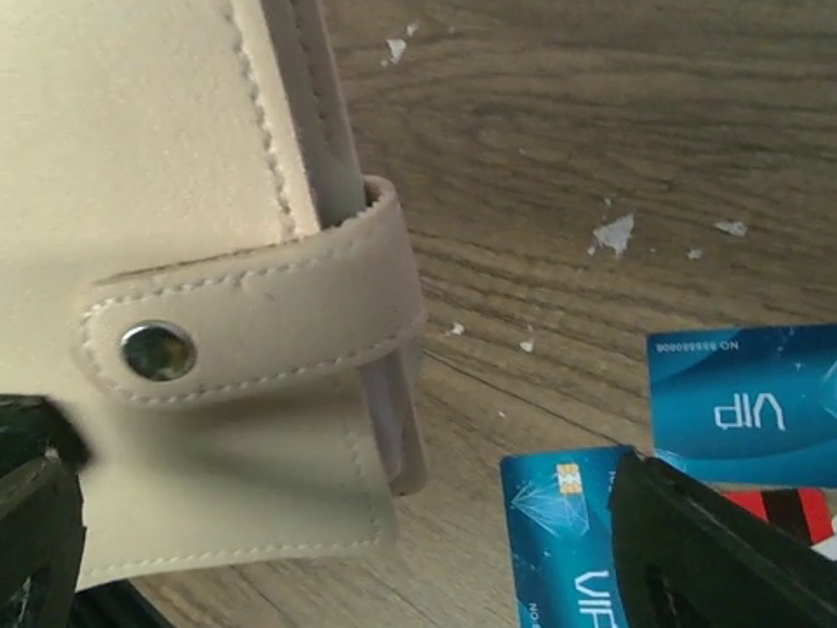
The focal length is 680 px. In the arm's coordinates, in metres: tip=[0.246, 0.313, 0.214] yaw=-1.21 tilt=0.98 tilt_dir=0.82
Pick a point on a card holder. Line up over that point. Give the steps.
Card holder: at (72, 181)
Spot straight below the gripper: (391, 505)
Error right in the picture: about -0.010 m
Error up in the picture: about 0.034 m
Picture right, in the arm's axes = (cos(yaw), sin(yaw)) = (cos(-1.21), sin(-1.21)) = (0.353, -0.936)
Picture up, in the arm's axes = (-sin(yaw), cos(yaw)) = (0.936, 0.353)
Move = error right * picture right + error up * picture up = -0.010 * (0.353, -0.936) + 0.034 * (0.936, 0.353) = (0.028, 0.021) m
New position = tip + move = (0.246, 0.313) + (0.028, 0.021) = (0.274, 0.334) m
Length of the move = sqrt(0.028^2 + 0.021^2) = 0.035 m
Lined up to begin with (within 0.02 m)? 0.035 >= 0.02, so no
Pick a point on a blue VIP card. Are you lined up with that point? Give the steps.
Blue VIP card: at (752, 404)
Spot straight below the gripper: (391, 505)
Error right in the picture: about 0.044 m
Error up in the picture: about 0.040 m
Picture right, in the arm's axes = (cos(yaw), sin(yaw)) = (cos(-1.21), sin(-1.21)) = (0.353, -0.936)
Picture up, in the arm's axes = (-sin(yaw), cos(yaw)) = (0.936, 0.353)
Move = error right * picture right + error up * picture up = 0.044 * (0.353, -0.936) + 0.040 * (0.936, 0.353) = (0.053, -0.027) m
New position = tip + move = (0.246, 0.313) + (0.053, -0.027) = (0.299, 0.286) m
Length of the move = sqrt(0.053^2 + (-0.027)^2) = 0.059 m
Lined up (within 0.02 m)? 0.059 >= 0.02, so no
